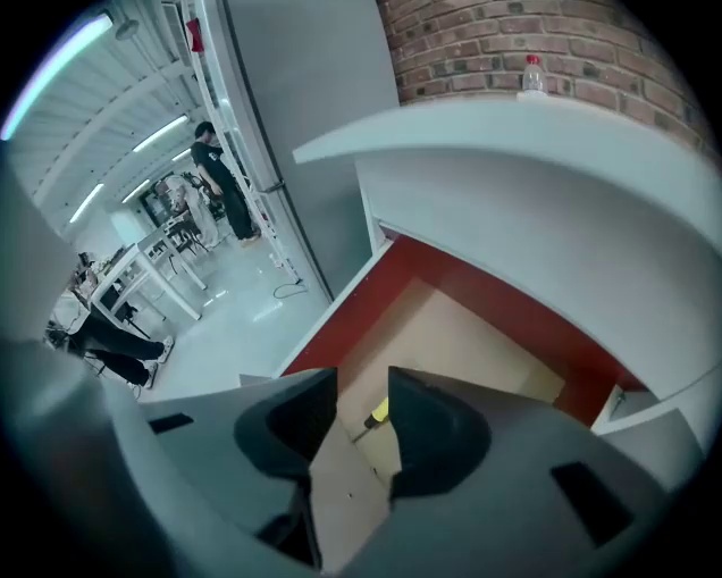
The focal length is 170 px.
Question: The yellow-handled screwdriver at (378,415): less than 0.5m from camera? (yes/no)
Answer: yes

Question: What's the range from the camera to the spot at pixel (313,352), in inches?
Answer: 9.4

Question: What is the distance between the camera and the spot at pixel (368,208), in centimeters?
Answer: 20.2

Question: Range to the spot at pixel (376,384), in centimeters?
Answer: 26.7

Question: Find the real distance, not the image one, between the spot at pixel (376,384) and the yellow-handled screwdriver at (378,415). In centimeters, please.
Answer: 5.1

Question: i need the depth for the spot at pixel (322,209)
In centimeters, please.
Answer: 52.6

